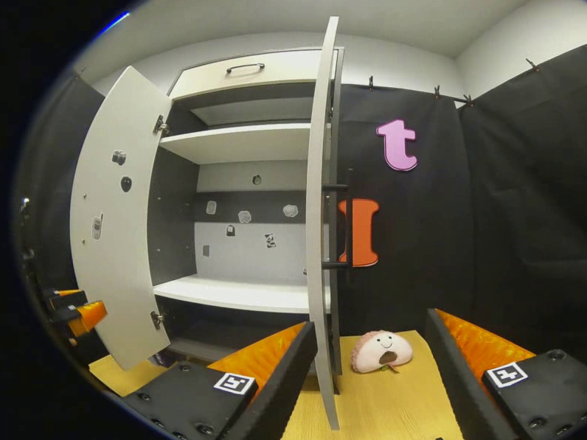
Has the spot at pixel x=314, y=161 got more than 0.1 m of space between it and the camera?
Yes
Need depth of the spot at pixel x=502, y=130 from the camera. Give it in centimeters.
69.8 cm
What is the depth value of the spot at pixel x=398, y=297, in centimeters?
88.9 cm
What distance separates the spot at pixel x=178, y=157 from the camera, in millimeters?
685 mm
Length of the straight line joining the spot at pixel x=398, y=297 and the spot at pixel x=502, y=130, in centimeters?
103.2 cm
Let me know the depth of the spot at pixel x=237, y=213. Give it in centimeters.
82.5 cm
